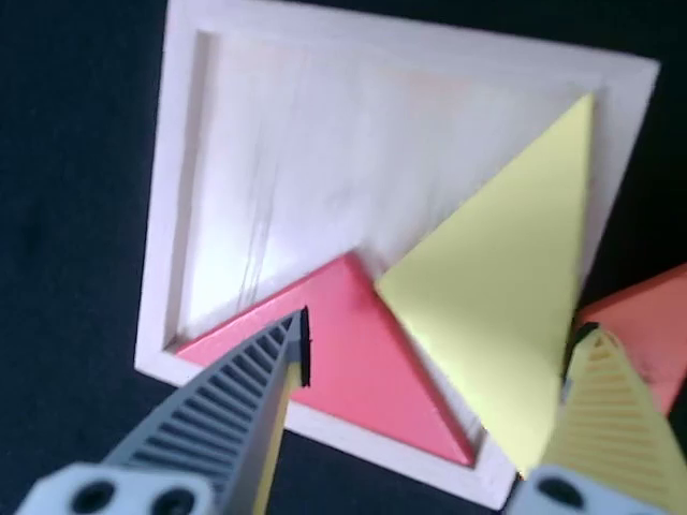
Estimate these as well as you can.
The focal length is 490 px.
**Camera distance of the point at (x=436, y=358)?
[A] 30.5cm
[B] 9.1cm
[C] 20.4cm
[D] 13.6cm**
D

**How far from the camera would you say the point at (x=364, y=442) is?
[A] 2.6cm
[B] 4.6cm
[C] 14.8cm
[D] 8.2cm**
C

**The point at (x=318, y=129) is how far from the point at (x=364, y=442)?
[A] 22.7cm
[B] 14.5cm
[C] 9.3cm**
C

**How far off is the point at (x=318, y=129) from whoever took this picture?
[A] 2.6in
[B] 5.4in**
B

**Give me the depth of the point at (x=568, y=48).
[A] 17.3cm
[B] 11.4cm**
B

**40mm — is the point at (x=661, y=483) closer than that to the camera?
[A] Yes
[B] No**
B

